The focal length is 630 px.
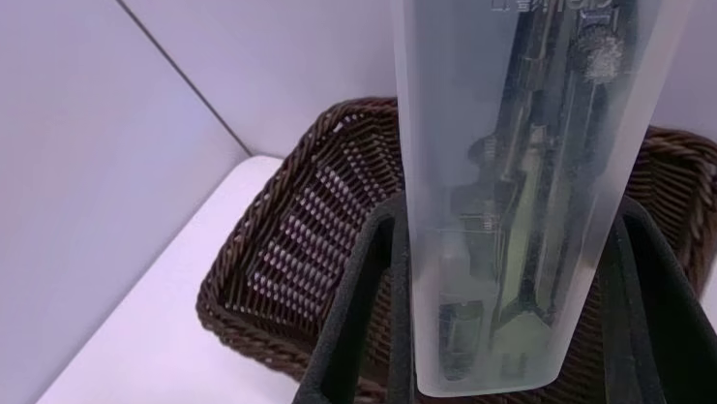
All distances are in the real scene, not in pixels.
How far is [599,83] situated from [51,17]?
0.56 meters

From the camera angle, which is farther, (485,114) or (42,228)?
(42,228)

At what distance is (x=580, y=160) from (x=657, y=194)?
27.7 cm

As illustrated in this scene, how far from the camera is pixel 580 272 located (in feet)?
0.36

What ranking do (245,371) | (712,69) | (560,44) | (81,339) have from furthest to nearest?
(81,339), (245,371), (712,69), (560,44)

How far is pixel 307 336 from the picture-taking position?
44.3 centimetres

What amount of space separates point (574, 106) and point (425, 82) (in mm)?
22

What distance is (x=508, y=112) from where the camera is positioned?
0.09 m

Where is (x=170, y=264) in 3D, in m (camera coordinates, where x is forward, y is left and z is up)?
(0.642, 0.180, -0.063)

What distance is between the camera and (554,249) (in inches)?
4.22

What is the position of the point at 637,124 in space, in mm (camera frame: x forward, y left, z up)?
(89, -41, 12)

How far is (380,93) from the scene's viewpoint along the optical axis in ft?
1.56

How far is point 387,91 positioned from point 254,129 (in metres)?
0.23

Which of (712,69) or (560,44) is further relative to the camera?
(712,69)

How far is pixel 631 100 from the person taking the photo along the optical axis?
8.6cm

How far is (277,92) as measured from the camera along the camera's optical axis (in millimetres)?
570

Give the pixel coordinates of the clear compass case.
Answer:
[532, 149]

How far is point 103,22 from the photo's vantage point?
58.2 centimetres
